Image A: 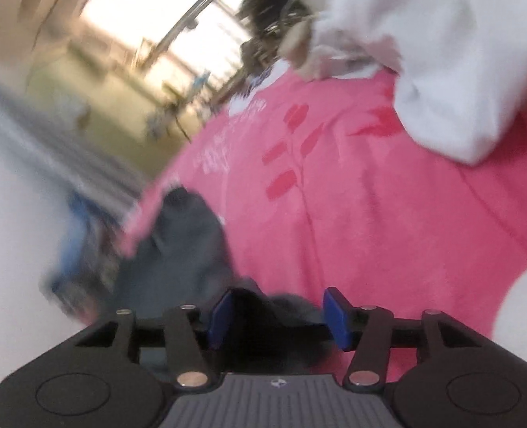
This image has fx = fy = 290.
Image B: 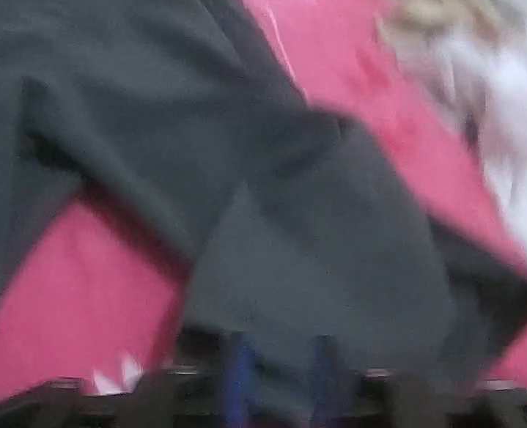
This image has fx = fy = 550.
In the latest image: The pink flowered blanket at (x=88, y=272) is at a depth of 244 mm.
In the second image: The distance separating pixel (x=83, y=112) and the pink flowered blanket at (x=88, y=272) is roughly 90 mm.
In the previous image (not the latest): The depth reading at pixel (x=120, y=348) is 64 mm.
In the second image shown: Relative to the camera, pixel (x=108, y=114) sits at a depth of 292 mm.
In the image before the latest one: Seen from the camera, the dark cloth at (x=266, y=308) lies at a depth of 139 mm.
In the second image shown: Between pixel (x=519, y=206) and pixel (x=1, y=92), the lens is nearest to pixel (x=1, y=92).
